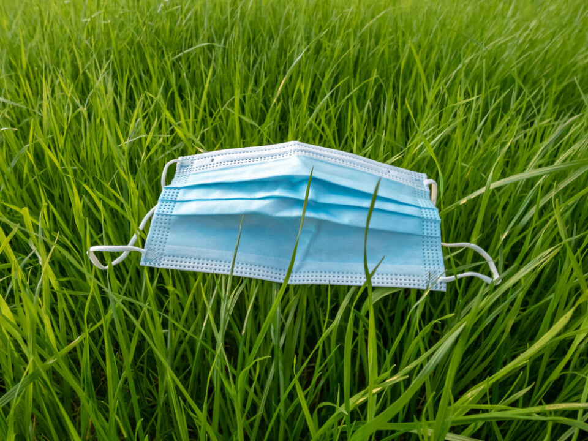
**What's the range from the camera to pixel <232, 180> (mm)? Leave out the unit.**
356

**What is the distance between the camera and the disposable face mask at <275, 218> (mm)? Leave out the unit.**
340

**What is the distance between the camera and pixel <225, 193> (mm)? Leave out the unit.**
354

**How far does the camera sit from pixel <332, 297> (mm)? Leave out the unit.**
341

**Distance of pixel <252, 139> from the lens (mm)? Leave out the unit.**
426

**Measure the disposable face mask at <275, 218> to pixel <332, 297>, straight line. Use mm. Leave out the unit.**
57

